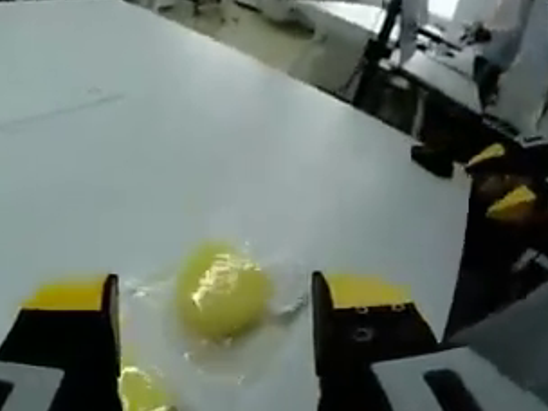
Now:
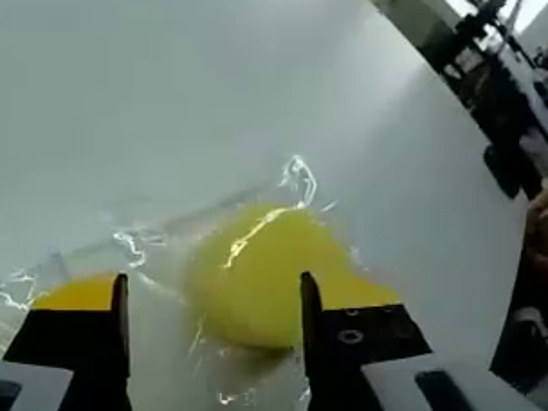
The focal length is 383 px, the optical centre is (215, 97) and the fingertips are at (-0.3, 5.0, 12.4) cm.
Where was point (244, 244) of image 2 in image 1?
[208, 274]
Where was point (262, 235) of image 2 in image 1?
[221, 265]
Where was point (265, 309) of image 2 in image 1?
[237, 308]
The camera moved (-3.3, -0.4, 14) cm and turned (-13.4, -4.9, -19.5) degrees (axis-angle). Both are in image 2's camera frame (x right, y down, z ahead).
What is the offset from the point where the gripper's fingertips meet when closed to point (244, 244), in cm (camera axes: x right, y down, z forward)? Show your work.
Match in image 1: (208, 274)
Lens distortion: too large to triangulate
Depth by eye ≈ 16.7 cm
Right of the camera ≈ 1.3 cm
Down from the camera ≈ 6.8 cm
From the fingertips = (right, down, depth) - fingertips = (1.3, 6.8, 16.7) - (-0.3, 5.0, 12.4) = (1.6, 1.8, 4.3) cm
Between the fingers? no
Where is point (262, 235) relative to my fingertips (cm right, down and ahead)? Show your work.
Match in image 1: (221, 265)
Lens distortion: too large to triangulate
Depth by eye ≈ 17.3 cm
Right of the camera ≈ 2.2 cm
Down from the camera ≈ 6.6 cm
From the fingertips = (right, down, depth) - fingertips = (2.2, 6.6, 17.3) - (-0.3, 5.0, 12.4) = (2.5, 1.6, 4.9) cm
Between the fingers? no
